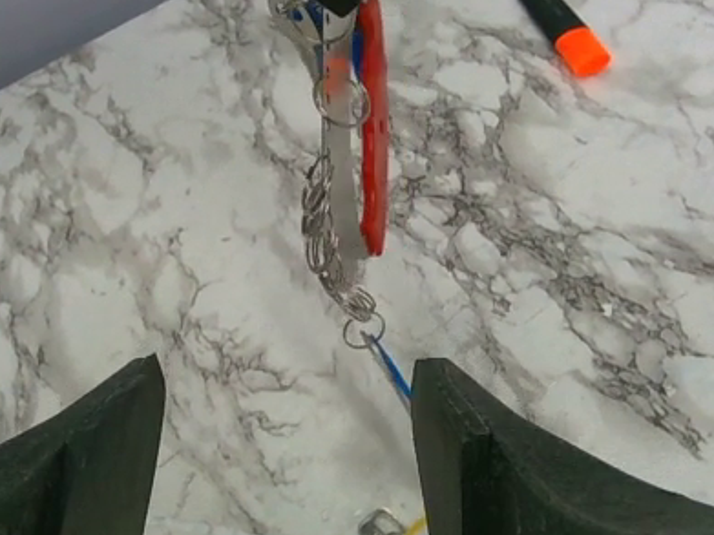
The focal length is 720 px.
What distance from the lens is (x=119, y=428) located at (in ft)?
0.361

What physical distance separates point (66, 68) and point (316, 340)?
361 mm

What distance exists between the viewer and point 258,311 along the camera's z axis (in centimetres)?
44.4

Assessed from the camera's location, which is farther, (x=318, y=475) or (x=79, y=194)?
(x=79, y=194)

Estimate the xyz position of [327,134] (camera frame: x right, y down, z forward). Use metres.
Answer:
(-0.011, -0.049, 0.266)

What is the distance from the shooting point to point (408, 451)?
0.382 metres

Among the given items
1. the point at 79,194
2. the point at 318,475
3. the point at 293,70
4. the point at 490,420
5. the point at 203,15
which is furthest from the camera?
the point at 203,15

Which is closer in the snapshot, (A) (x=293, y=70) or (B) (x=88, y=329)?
(B) (x=88, y=329)

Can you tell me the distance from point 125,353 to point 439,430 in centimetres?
35.7

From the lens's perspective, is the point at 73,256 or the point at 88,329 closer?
the point at 88,329

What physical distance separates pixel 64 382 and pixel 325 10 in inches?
11.65

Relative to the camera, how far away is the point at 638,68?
1.668ft

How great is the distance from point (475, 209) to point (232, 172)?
0.173 metres

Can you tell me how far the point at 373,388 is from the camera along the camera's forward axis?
1.328 ft

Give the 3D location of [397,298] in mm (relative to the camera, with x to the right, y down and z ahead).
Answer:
(24, 19, 434)

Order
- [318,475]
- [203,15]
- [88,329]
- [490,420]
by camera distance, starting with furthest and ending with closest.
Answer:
[203,15] > [88,329] > [318,475] > [490,420]

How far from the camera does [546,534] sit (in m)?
0.068

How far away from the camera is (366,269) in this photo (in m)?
0.449

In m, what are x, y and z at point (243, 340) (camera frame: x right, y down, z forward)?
(-0.069, 0.044, 0.434)

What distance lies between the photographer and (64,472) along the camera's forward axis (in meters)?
0.086

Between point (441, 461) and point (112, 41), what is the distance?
59.4cm

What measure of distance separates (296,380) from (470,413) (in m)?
0.313

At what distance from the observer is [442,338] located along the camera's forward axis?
41.5 cm
